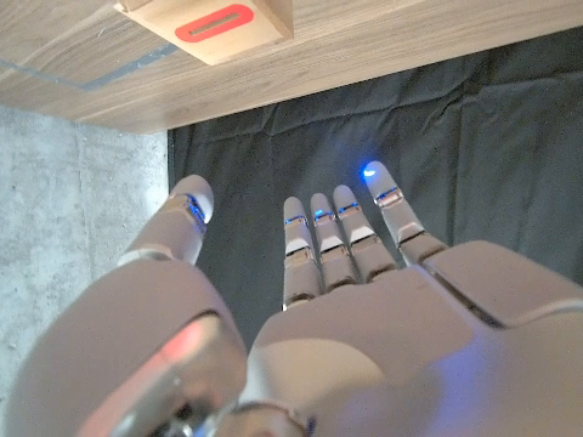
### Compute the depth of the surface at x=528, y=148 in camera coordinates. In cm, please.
Its depth is about 44.4 centimeters.

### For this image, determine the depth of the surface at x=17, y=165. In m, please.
0.625 meters from the camera.

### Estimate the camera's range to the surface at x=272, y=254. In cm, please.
That's 70.7 centimeters.

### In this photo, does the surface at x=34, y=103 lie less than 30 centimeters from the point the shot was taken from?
no

